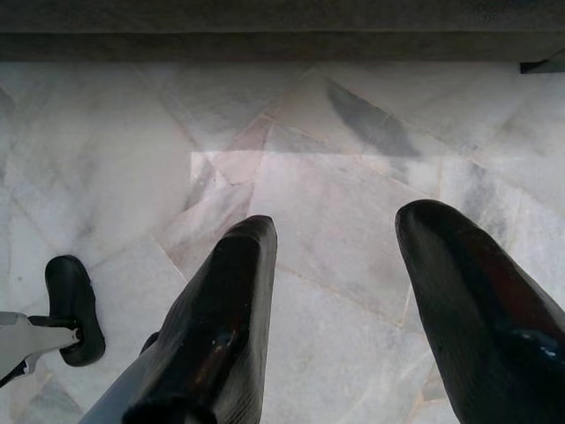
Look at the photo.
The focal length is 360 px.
Prompt: Pixel 325,182 is how far from the camera? Reply in plain English.
Response: Somewhere near 64.9 centimeters.

Prompt: distance from camera to pixel 146,253? Reply in plain English.
Response: The depth is 64.2 centimeters.

Prompt: From where this photo was taken, how far away is pixel 27,188? Reply in plain English.
Response: It's 64.3 centimeters away.

Prompt: How far does pixel 325,182 sit from pixel 27,188? Reply in plain English.
Response: It's about 53.7 centimeters.

Prompt: Measure how far pixel 327,238 and pixel 146,253 are from each other. Reply in plain English.
Response: My estimate is 32.7 centimeters.

